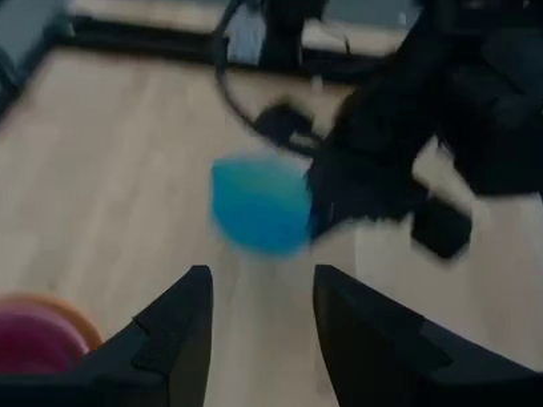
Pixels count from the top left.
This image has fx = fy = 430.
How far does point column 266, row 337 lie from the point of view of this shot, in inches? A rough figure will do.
Around 17 in.
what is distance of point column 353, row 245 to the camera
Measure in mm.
I'd estimate 505 mm.
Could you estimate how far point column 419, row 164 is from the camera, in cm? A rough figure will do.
That's 61 cm.
